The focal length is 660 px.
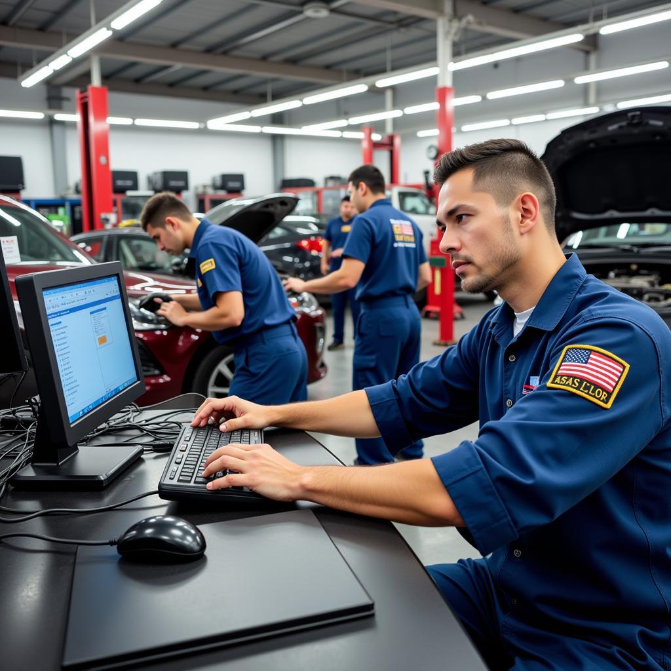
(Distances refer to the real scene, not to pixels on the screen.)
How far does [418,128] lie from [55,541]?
18394 mm

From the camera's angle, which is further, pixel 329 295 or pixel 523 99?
pixel 523 99

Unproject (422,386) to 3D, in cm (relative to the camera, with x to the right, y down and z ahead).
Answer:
(20, 12, 156)

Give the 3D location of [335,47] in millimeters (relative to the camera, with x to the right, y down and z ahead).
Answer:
(-7, -5789, 13367)

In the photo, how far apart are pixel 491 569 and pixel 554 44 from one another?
27.0ft

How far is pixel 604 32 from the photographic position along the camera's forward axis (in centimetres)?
822

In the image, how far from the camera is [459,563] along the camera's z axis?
1.46m

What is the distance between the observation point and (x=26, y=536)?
44.5 inches

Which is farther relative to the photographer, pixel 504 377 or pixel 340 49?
pixel 340 49

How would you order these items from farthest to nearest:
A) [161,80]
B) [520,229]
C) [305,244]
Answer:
[161,80] > [305,244] > [520,229]

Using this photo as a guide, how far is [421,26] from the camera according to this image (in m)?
12.1

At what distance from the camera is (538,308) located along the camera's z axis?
4.16ft

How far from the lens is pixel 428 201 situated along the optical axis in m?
10.1

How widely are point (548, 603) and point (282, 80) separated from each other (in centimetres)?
1739

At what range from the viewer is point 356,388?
12.3 feet

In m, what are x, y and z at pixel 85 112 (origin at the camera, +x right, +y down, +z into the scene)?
(-3.62, -3.23, 9.62)

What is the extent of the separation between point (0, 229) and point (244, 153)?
53.5 feet

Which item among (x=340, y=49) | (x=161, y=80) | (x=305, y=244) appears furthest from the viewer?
(x=161, y=80)

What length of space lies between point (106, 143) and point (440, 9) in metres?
4.85

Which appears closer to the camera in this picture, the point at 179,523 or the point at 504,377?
the point at 179,523

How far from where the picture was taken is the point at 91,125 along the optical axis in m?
9.30

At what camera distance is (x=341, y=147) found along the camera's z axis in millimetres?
20828

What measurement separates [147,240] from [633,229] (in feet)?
12.3
